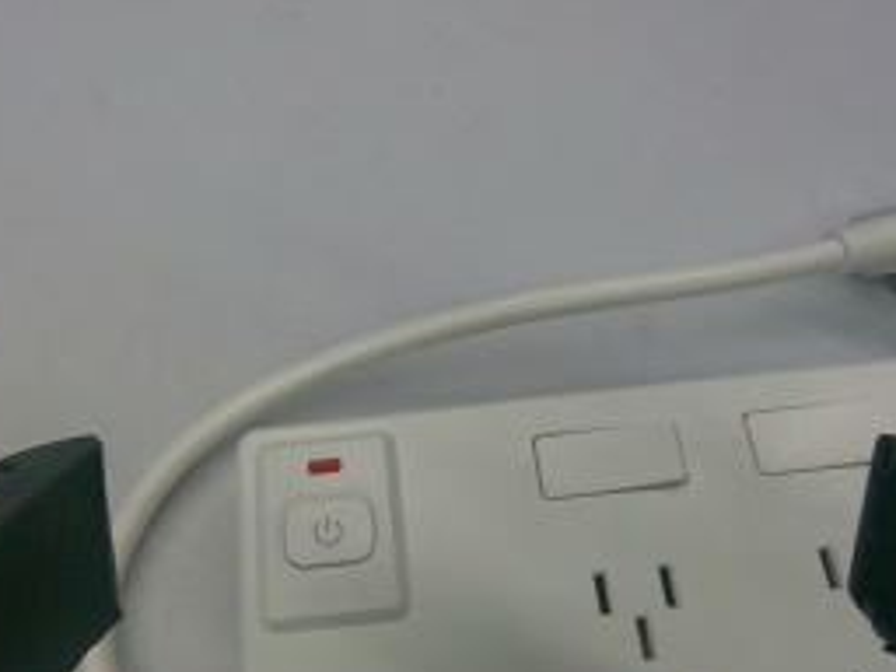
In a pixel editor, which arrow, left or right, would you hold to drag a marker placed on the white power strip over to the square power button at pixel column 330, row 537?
left
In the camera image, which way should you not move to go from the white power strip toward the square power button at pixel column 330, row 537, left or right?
right
